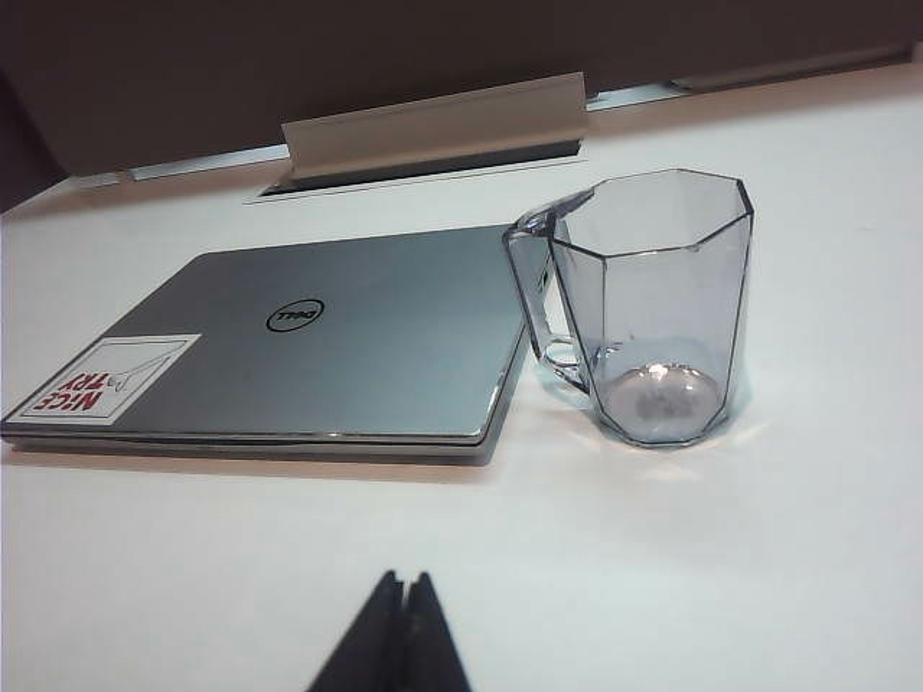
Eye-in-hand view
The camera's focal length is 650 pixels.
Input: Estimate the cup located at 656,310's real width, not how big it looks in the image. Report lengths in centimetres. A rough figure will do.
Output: 10 cm
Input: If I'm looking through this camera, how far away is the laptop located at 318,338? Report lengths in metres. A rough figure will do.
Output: 0.41 m
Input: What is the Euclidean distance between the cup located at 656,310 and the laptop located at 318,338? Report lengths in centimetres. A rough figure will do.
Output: 23 cm
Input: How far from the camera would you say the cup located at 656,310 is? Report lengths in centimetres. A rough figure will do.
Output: 25 cm
